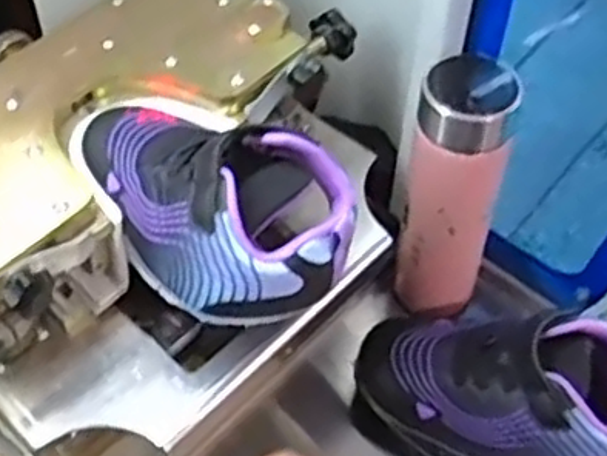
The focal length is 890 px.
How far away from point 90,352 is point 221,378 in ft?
0.280

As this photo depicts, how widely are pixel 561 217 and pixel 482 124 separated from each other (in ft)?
4.624

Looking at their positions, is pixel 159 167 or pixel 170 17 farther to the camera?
pixel 170 17

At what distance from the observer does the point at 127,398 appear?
0.535 metres

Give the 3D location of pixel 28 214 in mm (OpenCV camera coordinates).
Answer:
(-156, -7, 495)

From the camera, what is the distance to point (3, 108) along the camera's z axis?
551mm

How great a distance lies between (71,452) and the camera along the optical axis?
67.2cm

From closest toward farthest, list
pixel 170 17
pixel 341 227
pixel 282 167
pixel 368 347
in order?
pixel 341 227
pixel 282 167
pixel 170 17
pixel 368 347

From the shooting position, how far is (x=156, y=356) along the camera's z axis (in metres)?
0.552

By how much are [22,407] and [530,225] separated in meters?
1.555

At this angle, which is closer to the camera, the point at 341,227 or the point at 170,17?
the point at 341,227

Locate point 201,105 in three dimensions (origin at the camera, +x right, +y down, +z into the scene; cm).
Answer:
(-6.7, -8.0, 57.3)

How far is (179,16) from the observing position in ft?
2.000

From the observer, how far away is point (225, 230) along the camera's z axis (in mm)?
463

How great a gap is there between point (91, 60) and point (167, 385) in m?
0.220

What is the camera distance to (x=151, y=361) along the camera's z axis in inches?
21.66

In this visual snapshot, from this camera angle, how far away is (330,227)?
0.464 m

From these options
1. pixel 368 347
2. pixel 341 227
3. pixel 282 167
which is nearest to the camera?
pixel 341 227

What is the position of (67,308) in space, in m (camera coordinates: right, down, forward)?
(-0.150, 0.051, 0.559)

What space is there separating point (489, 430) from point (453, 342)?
6.6 cm

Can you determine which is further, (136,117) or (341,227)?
(136,117)

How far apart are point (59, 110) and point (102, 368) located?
167 mm

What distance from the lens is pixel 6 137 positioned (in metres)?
0.533
